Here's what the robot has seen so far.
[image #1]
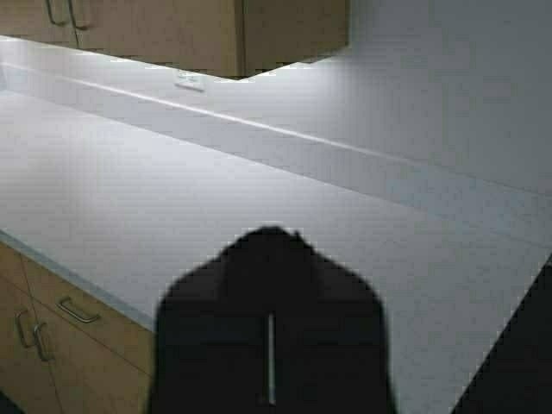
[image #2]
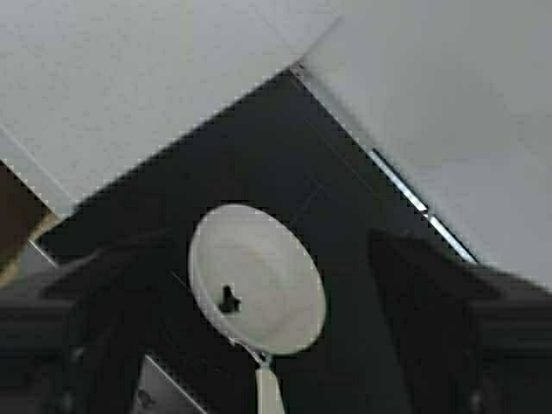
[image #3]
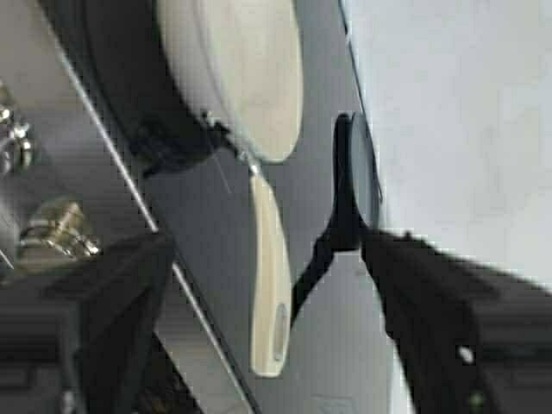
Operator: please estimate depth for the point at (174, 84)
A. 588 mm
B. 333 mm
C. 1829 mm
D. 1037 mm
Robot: B. 333 mm
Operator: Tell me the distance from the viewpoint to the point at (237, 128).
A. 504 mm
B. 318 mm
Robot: B. 318 mm
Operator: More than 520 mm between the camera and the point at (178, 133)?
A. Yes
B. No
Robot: B. No
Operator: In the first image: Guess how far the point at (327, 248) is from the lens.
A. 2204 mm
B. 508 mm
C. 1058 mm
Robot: C. 1058 mm
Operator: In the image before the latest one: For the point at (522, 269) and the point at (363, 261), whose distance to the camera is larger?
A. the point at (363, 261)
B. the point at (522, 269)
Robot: B. the point at (522, 269)
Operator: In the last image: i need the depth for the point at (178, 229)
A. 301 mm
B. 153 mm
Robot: A. 301 mm
